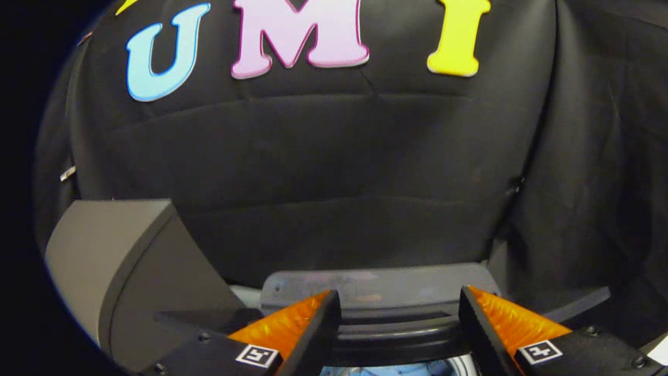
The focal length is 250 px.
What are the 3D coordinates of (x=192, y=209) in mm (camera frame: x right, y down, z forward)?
(-501, 80, 769)

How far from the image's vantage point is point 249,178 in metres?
0.714

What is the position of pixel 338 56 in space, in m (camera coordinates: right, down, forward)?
(-0.010, -0.365, 0.538)

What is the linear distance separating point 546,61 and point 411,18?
0.448 metres

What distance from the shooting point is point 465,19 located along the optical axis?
44.5 centimetres

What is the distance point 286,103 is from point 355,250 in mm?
593

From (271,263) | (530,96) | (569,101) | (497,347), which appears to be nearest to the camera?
(497,347)

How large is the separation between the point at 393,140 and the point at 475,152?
260 millimetres

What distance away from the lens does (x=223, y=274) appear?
943mm

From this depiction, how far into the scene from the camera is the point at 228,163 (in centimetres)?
69.0

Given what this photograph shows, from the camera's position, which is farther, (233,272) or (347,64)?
(233,272)

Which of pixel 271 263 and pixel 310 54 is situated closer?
pixel 310 54

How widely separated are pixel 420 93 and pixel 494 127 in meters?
0.260

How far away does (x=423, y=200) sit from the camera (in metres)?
0.750

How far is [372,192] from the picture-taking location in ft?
2.409

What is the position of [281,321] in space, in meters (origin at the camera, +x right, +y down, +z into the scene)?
(-0.032, 0.077, 0.111)

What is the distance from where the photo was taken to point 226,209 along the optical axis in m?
0.769

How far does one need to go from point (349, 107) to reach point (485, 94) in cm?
37.8

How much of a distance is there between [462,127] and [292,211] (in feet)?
1.886

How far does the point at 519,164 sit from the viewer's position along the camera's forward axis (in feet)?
2.183

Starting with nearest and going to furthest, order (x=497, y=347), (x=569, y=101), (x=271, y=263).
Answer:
(x=497, y=347), (x=569, y=101), (x=271, y=263)

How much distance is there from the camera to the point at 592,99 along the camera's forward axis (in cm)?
35.3
